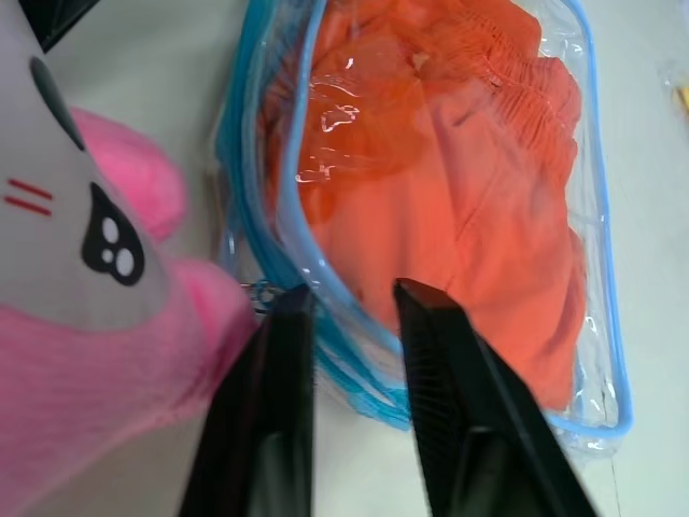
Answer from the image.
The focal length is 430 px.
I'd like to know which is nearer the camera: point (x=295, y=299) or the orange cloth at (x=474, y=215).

point (x=295, y=299)

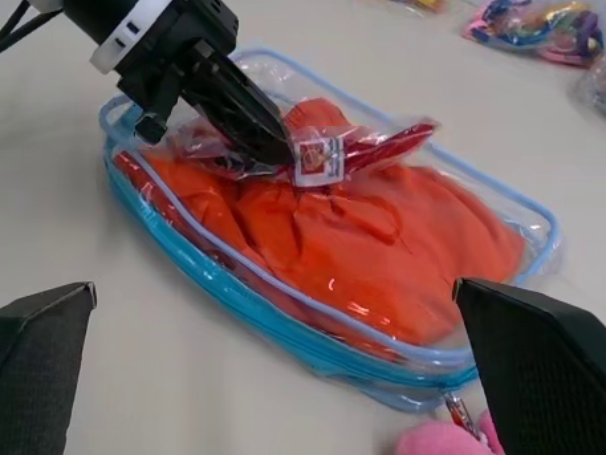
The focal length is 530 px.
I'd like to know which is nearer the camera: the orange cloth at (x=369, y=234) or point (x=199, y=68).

point (x=199, y=68)

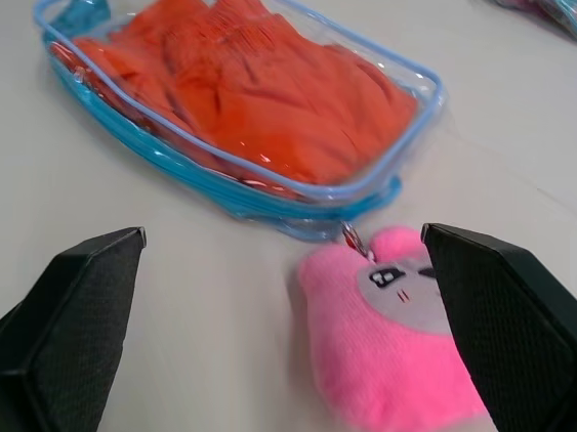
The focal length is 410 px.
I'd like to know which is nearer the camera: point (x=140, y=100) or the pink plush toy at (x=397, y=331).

pink plush toy at (x=397, y=331)

